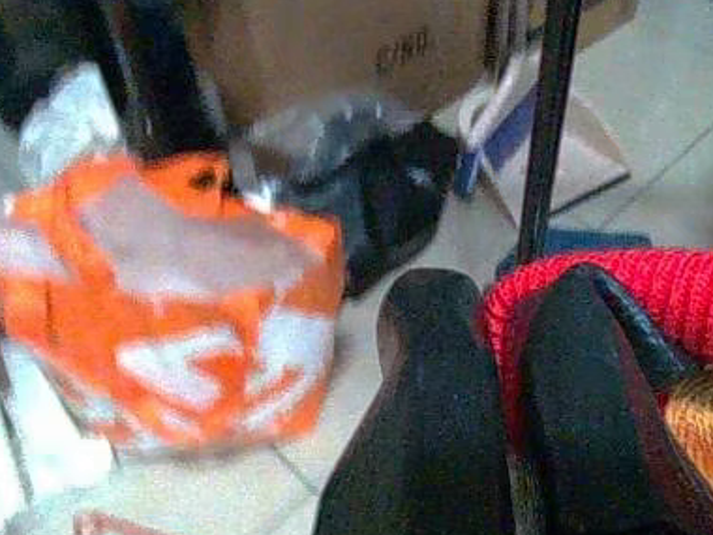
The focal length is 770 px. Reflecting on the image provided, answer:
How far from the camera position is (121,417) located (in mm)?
811

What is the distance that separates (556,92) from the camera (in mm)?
561

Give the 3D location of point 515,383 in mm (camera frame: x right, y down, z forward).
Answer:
(17, 12, 80)

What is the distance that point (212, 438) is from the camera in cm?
83.4

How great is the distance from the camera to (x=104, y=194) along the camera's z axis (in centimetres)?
78.2

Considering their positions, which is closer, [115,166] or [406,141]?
[115,166]

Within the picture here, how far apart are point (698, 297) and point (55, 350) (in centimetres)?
72.3

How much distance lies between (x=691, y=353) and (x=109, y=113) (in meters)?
1.028

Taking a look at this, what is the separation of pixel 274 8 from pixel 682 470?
3.028 ft

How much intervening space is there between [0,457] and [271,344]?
0.352 metres

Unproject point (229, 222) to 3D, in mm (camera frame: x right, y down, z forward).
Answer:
(-120, -43, 742)

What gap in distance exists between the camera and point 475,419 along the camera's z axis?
0.066 meters

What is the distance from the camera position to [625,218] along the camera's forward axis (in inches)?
43.77

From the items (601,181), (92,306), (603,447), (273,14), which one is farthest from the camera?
(601,181)

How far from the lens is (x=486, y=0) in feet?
3.803

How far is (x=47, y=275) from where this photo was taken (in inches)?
30.82

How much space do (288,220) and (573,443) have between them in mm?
652

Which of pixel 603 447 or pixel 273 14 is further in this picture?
pixel 273 14

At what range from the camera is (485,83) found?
4.119 ft

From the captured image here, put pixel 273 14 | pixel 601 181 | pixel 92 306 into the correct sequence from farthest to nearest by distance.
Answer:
pixel 601 181 > pixel 273 14 > pixel 92 306

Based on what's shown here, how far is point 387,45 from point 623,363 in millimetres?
1048

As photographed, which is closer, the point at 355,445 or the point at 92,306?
the point at 355,445

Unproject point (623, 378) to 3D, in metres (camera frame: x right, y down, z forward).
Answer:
(0.025, 0.010, 0.070)
